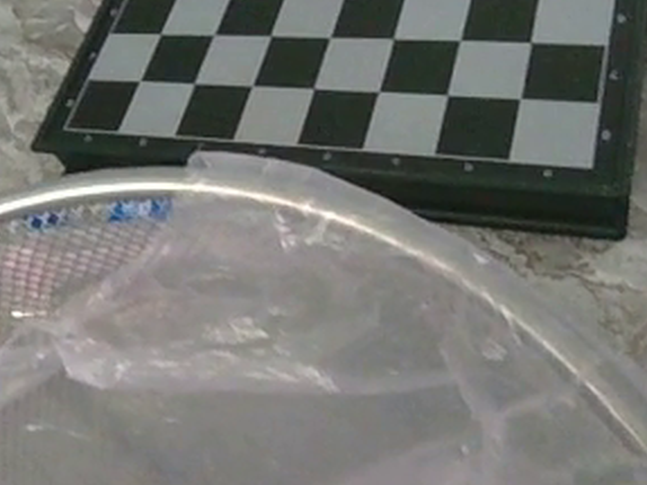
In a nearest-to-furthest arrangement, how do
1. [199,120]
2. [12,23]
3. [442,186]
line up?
[442,186] → [199,120] → [12,23]

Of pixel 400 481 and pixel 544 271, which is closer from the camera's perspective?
pixel 400 481

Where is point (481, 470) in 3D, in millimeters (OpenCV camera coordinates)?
(33, 49, 191)

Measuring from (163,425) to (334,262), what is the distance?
0.308 feet

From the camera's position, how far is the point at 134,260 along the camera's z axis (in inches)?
8.55

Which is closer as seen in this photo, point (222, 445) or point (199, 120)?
point (222, 445)

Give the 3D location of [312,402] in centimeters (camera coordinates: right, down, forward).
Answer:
(-0.3, 3.8, 21.3)

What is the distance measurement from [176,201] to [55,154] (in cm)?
37.9

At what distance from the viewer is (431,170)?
0.469 m

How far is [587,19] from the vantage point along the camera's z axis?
0.494 meters

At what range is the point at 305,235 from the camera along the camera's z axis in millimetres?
184

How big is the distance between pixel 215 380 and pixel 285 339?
0.087 ft

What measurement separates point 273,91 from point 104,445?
299mm

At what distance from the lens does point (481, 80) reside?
0.490m

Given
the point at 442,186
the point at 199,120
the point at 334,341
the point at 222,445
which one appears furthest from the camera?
the point at 199,120

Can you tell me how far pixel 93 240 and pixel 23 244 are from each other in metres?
0.018

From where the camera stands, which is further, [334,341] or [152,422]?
[152,422]

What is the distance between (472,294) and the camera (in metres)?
0.169

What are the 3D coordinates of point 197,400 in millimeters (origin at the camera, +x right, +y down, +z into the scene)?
(-34, 42, 234)

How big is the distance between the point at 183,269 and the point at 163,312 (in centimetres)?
1.7

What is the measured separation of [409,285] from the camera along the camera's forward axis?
17.9 cm

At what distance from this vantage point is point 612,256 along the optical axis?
465 millimetres

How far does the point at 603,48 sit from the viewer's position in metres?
0.482
